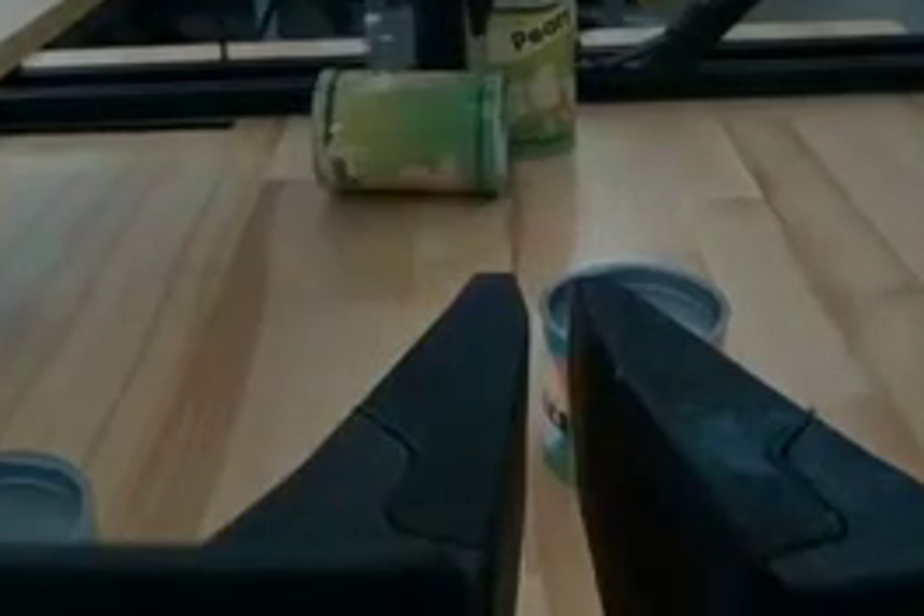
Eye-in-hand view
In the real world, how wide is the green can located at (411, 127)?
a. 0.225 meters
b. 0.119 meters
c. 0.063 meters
c
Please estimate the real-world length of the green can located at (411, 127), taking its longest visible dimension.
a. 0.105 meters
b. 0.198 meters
a
